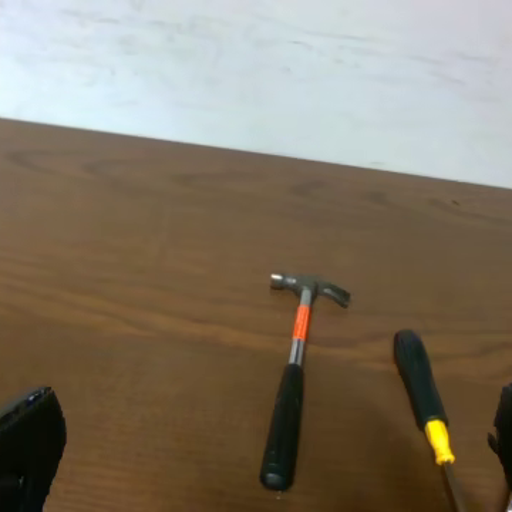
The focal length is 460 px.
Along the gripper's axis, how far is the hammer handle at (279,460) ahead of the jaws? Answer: I'd say 10.9 cm.
